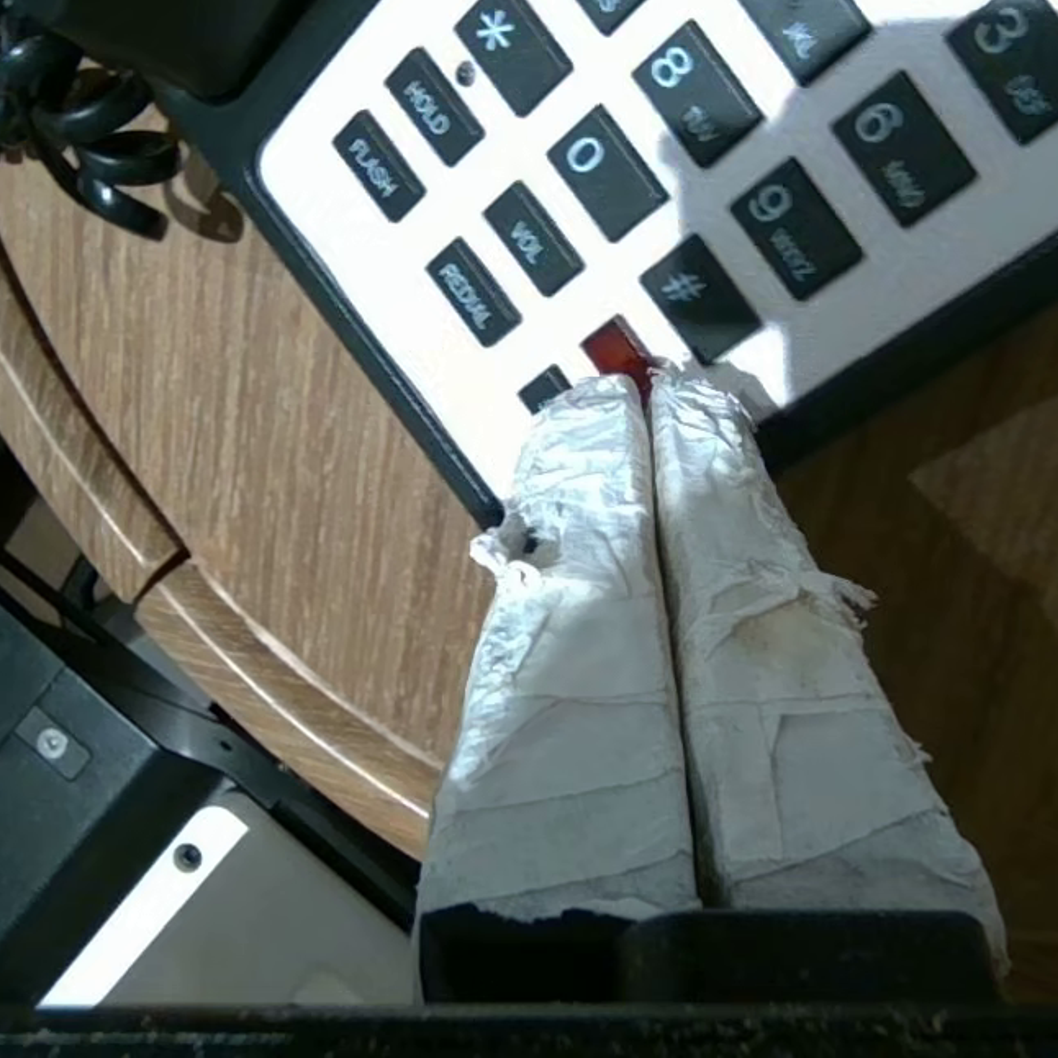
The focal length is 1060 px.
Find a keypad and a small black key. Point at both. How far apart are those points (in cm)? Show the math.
Keypad: pixel (696, 94), depth ≈ 12.7 cm
Small black key: pixel (1016, 48), depth ≈ 11.2 cm
Difference across the image ≈ 3.2 cm
Depth difference = 12.7 − 11.2 = 1.5 cm
Total distance = √(difference across the image² + depth difference²) = √(3.2² + 1.5²) = 3.5 cm
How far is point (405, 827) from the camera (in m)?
0.21
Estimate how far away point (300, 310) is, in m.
0.20
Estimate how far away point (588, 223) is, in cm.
13.9
